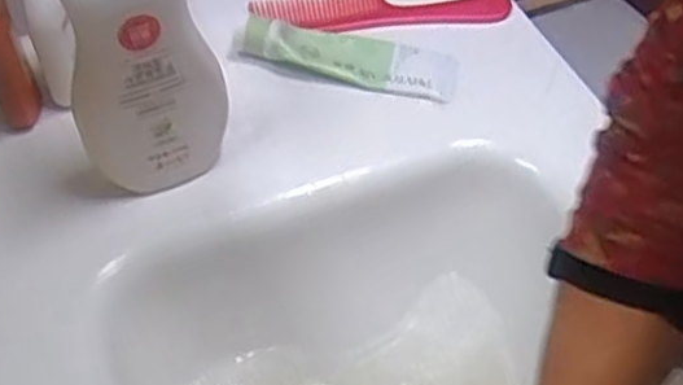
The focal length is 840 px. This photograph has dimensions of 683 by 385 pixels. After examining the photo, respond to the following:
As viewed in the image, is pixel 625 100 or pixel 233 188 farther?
pixel 233 188

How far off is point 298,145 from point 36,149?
0.18 meters

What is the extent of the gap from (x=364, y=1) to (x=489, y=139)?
0.17m

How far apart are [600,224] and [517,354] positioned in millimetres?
237

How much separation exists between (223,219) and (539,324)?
23.6cm

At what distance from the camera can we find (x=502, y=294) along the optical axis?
0.62 meters

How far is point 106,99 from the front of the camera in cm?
49.0

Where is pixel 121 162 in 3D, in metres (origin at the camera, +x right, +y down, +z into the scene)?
(-0.139, -0.019, 0.531)

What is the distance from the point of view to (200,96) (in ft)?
1.73

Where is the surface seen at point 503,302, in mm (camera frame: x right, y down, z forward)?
(118, 80, 616)

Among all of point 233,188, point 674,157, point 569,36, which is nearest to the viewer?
point 674,157

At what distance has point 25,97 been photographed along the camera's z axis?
596 millimetres

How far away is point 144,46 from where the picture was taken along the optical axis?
18.47 inches

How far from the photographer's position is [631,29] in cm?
193.8

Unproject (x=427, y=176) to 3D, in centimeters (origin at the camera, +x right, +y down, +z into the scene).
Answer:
(6.0, -1.1, 59.8)

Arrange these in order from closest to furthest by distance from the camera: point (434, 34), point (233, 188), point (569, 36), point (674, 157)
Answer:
point (674, 157) → point (233, 188) → point (434, 34) → point (569, 36)

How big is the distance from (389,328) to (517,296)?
0.10 m

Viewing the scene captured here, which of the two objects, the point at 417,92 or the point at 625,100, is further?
the point at 417,92

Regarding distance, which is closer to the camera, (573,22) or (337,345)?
(337,345)

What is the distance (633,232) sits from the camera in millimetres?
372

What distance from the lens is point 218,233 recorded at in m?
0.57

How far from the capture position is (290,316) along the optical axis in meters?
0.59

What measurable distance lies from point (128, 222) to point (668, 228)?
34.1cm
